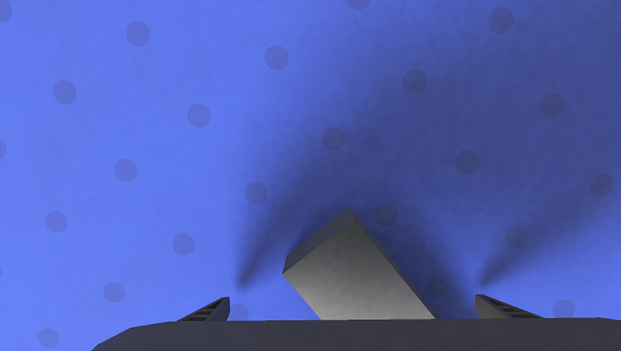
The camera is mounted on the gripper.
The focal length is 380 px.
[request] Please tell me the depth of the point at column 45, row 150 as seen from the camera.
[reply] The point at column 45, row 150 lies at roughly 13.5 cm from the camera.
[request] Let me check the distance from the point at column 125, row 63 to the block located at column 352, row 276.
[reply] Straight-line distance, the point at column 125, row 63 to the block located at column 352, row 276: 10.5 cm.
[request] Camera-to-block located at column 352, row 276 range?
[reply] Seen from the camera, the block located at column 352, row 276 lies at a depth of 12.2 cm.
